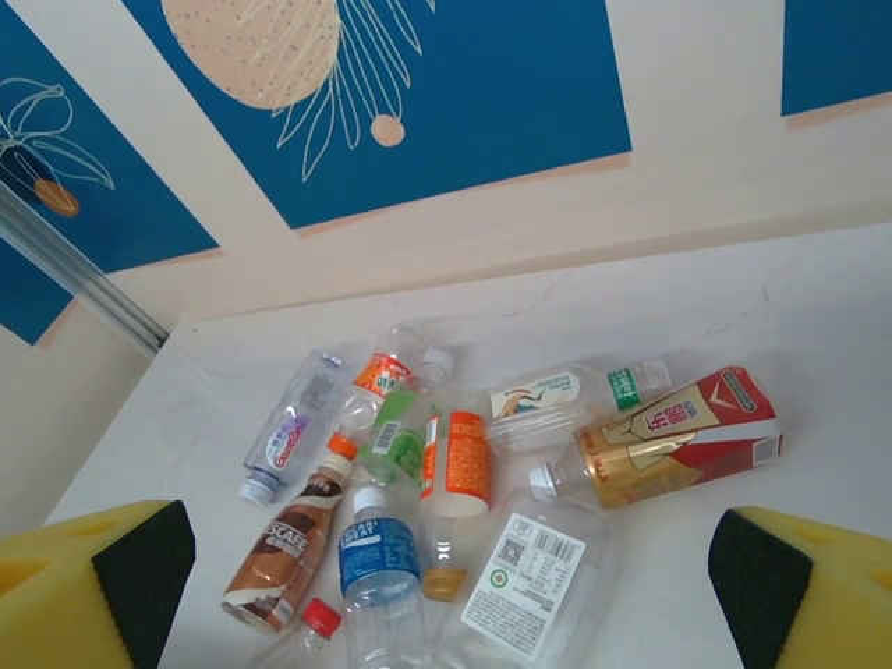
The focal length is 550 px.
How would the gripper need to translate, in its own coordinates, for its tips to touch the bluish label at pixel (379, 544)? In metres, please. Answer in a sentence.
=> My fingers reach the bluish label at pixel (379, 544) once I move 0.054 meters to the left, 0.268 meters down and 0.240 meters forward.
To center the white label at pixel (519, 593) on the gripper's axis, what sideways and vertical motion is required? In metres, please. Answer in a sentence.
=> To line the gripper up with the white label at pixel (519, 593) in its own frame, it should move 0.049 meters to the right and 0.254 meters down.
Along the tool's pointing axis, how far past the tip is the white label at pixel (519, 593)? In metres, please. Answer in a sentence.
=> The forward offset of the white label at pixel (519, 593) from the gripper's fingertips along the gripper's pointing direction is 0.186 meters.
